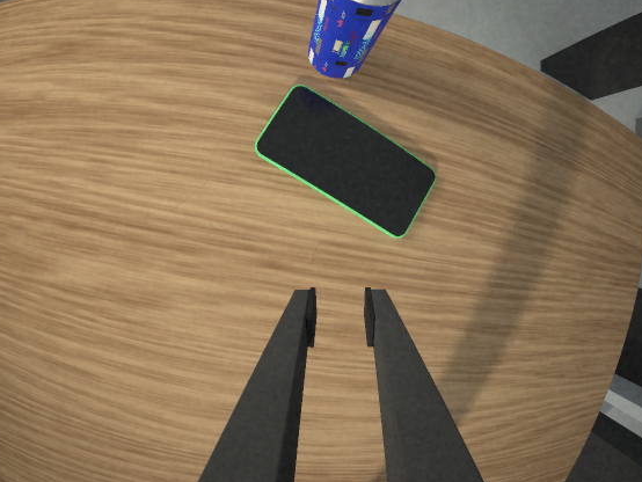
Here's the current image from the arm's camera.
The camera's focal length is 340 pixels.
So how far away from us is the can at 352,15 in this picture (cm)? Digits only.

18.1

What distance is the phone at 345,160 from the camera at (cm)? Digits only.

29.5

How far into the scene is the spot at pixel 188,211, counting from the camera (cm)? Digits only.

29.0

